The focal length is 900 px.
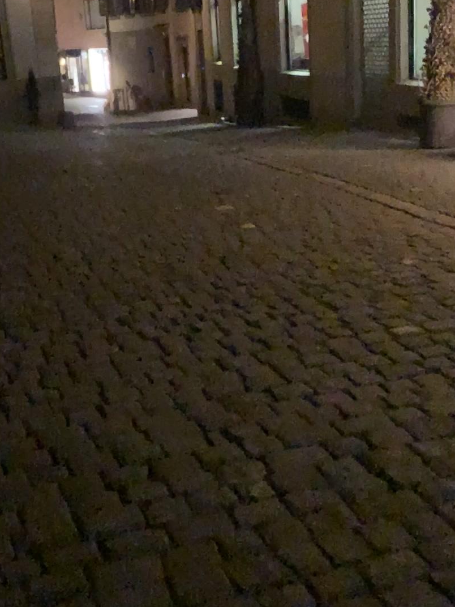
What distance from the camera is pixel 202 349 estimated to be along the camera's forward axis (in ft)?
12.6

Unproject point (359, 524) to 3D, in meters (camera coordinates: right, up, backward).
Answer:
(0.36, -0.60, -2.47)

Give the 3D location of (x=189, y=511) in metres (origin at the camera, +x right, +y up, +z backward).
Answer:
(-0.11, -0.59, -2.59)

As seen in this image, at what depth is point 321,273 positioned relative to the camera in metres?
4.91

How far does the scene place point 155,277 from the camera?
4.94 m

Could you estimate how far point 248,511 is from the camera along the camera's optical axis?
8.44 feet

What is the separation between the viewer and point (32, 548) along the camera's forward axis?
2.44 metres

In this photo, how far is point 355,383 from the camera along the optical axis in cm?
343

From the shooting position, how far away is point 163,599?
2.18 m

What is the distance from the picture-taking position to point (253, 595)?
2.18 m

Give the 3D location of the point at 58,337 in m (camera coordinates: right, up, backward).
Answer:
(-0.77, -0.15, -4.09)

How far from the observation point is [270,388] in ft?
11.2
